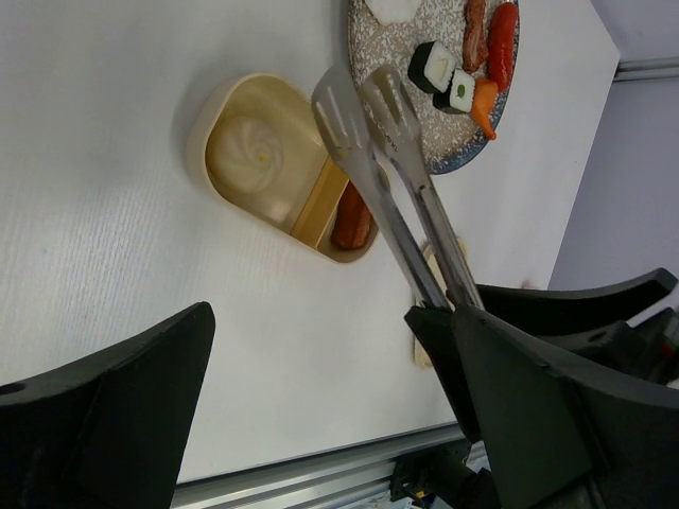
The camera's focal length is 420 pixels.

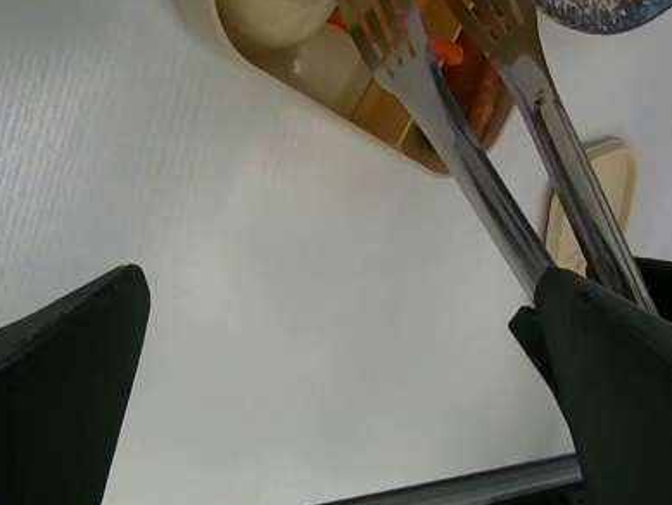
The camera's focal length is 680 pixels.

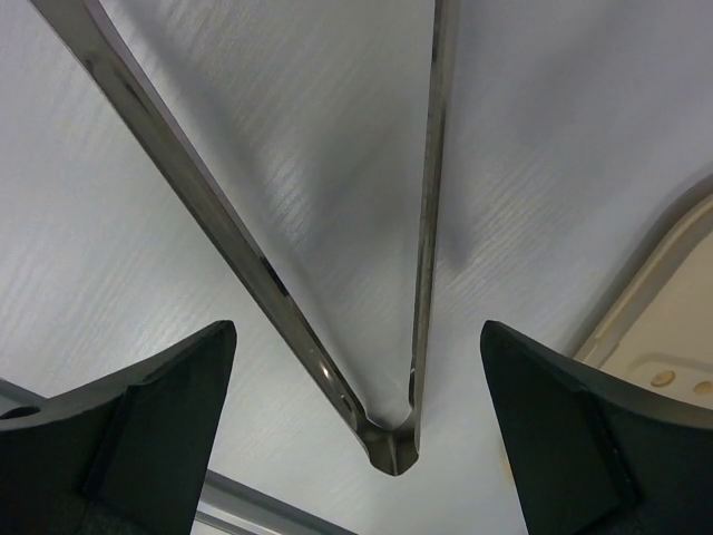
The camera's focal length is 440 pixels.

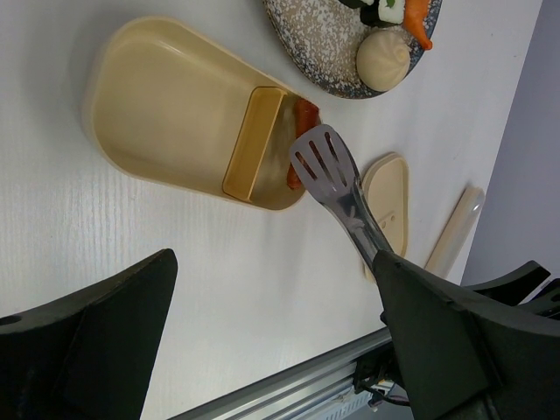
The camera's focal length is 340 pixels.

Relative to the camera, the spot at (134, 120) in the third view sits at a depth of 135 millimeters.
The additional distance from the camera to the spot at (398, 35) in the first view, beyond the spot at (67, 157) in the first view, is 139 millimeters.
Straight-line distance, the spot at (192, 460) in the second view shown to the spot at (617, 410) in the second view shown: 308 millimeters.
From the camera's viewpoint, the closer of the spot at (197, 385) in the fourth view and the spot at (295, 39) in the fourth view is the spot at (295, 39) in the fourth view.
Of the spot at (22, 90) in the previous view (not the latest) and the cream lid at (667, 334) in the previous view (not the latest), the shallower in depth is the spot at (22, 90) in the previous view (not the latest).
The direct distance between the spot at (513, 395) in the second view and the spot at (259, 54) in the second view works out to 373 millimeters.
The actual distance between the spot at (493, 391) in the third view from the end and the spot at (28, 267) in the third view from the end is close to 366 millimeters.
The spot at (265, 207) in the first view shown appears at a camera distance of 356 millimeters.
